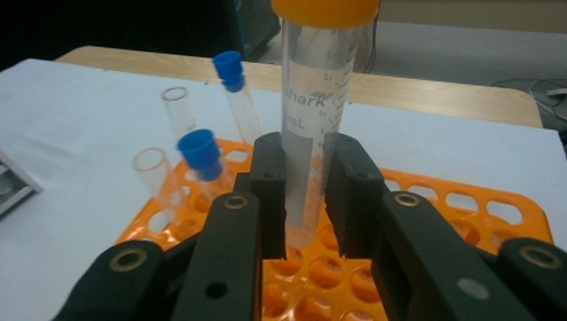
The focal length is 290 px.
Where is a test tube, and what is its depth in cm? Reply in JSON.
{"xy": [197, 147], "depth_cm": 12.0}
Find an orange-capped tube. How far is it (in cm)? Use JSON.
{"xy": [317, 14], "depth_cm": 5.6}
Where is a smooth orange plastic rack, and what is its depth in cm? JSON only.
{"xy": [317, 288], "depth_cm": 15.1}
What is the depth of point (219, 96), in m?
0.381
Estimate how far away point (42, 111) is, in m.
0.401
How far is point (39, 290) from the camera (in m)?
0.218
